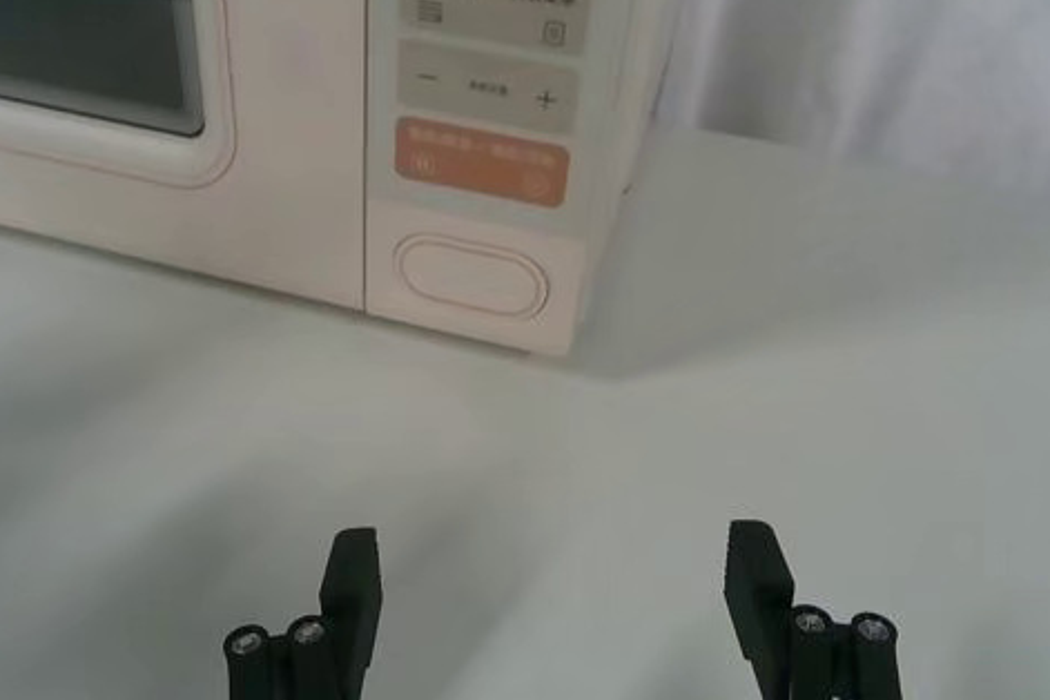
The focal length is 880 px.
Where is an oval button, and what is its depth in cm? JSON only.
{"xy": [471, 277], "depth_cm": 32.1}
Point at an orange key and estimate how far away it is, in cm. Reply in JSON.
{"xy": [484, 161], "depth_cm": 29.4}
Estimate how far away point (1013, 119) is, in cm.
58.5
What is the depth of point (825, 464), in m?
0.32
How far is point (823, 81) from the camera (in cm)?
60.0
